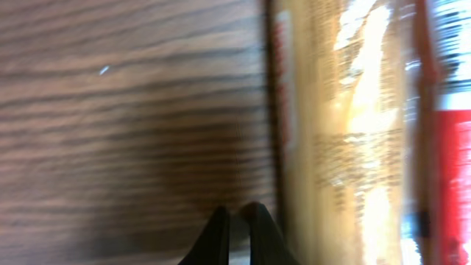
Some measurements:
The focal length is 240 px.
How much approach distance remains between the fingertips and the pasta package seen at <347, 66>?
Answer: 0.006 m from the fingertips.
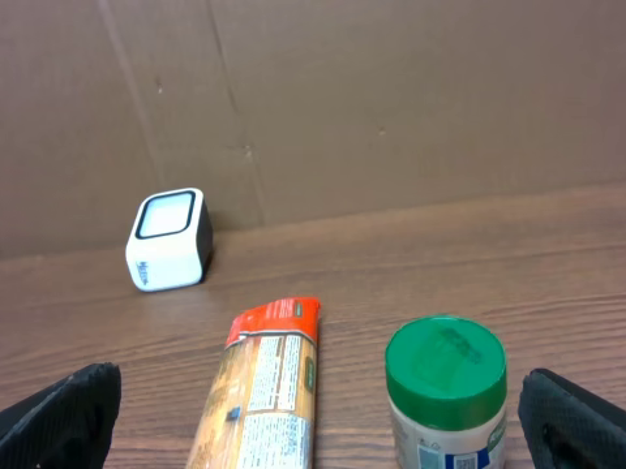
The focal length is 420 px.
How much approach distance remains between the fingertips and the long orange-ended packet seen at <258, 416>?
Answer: 0.133 m from the fingertips.
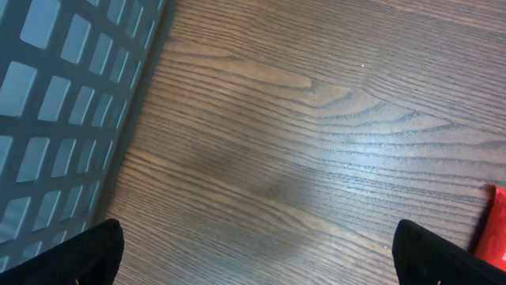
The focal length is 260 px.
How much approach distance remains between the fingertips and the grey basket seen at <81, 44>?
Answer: 0.091 m from the fingertips.
